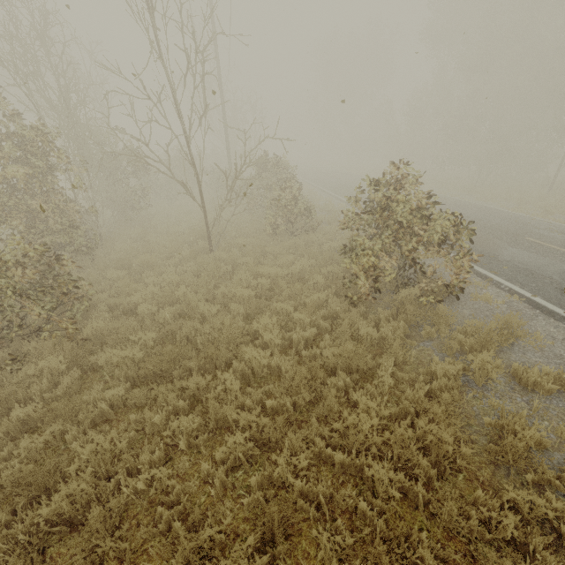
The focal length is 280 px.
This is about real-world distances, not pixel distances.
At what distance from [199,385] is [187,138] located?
7487 millimetres

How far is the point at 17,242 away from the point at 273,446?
5.92m

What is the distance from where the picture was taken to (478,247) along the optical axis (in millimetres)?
10211

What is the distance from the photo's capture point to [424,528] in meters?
3.25

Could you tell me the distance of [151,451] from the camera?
3.95 metres

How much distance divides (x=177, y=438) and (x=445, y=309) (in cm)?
571

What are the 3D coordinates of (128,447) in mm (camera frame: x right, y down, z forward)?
(-2254, 2409, 4133)

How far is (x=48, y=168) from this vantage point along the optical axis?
7973 millimetres

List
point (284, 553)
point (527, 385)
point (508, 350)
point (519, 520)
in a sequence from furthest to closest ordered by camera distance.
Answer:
point (508, 350) > point (527, 385) > point (519, 520) > point (284, 553)

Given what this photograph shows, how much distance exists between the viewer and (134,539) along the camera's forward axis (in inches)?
127

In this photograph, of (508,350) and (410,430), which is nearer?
(410,430)

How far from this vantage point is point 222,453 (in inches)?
151

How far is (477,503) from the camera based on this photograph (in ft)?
10.9

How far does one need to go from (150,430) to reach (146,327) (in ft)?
9.48

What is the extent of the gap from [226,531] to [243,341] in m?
3.35

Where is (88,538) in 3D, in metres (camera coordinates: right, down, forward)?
(-2.05, 2.72, 2.99)

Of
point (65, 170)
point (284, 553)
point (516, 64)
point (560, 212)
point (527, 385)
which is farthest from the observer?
point (516, 64)

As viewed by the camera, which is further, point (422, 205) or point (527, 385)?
point (422, 205)

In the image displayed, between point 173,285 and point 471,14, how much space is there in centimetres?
3327

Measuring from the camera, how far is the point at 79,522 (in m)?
3.35

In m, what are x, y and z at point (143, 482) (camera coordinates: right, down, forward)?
(-1.76, 2.53, 3.57)

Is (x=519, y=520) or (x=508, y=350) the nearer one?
(x=519, y=520)
